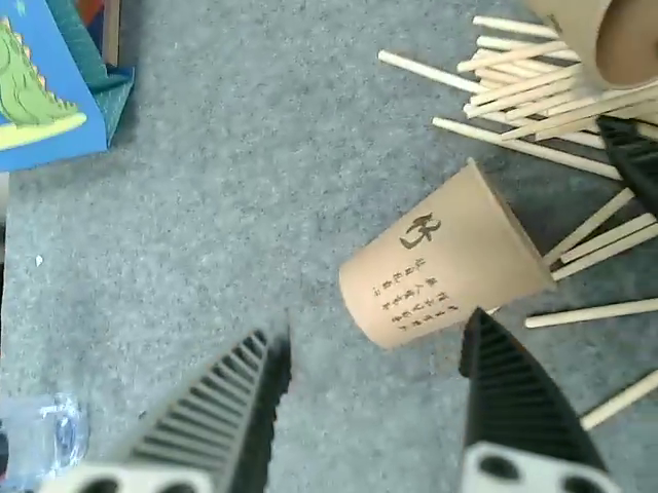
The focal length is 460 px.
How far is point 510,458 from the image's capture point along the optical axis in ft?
0.246

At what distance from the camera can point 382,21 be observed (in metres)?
0.312

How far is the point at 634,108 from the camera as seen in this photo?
240 mm

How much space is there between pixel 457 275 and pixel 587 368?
0.309ft

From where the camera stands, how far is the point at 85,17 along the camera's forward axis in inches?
16.37

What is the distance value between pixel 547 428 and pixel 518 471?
0.049 ft

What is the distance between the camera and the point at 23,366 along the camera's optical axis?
1.302ft

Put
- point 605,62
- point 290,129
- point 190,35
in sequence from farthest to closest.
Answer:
point 190,35 > point 290,129 > point 605,62

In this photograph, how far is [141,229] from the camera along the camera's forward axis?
369 mm

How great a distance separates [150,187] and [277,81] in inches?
5.18

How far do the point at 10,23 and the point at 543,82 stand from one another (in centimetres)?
36.5

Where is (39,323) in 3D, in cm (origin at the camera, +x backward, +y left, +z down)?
(-39.7, 24.5, 6.4)

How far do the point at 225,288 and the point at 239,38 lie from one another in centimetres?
19.3

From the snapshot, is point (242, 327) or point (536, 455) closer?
point (536, 455)

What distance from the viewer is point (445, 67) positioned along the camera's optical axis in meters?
0.291

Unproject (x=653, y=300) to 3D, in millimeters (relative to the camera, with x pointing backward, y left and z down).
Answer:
(-226, -159, 26)

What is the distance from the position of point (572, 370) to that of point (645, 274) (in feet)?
0.197

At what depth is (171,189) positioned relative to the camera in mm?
363

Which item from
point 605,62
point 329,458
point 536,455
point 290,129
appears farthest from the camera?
point 290,129

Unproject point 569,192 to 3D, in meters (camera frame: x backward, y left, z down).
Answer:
(-0.253, -0.131, -0.030)

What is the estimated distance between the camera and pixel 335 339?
291 millimetres

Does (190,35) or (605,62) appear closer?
(605,62)

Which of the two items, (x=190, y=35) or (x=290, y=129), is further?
(x=190, y=35)
